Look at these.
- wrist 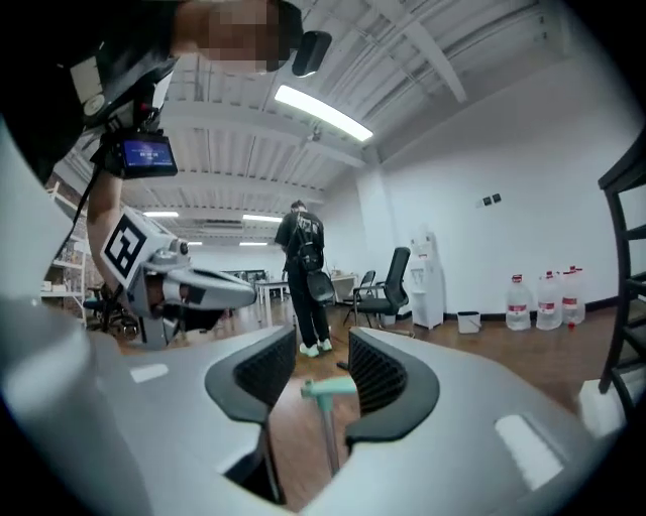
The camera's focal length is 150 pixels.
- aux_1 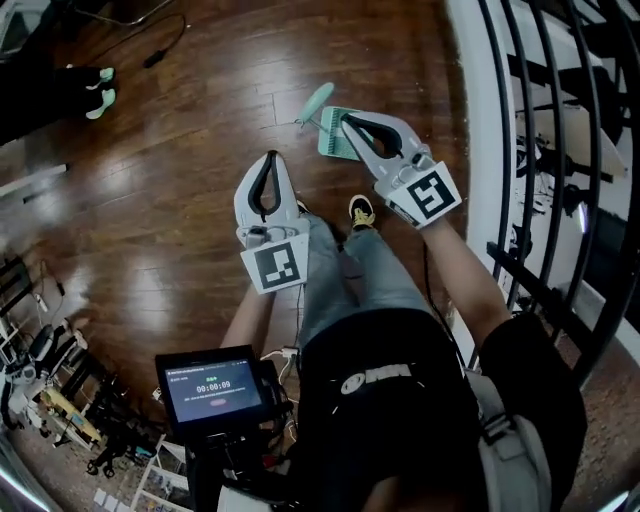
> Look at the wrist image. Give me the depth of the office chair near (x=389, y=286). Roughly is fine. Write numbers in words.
one hundred twenty-six centimetres
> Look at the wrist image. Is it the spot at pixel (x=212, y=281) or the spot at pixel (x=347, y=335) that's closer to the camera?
the spot at pixel (x=212, y=281)
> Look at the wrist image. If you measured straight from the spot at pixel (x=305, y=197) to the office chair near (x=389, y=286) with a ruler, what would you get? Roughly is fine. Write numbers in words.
three hundred two centimetres
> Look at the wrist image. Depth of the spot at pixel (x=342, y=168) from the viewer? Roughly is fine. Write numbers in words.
three hundred one centimetres
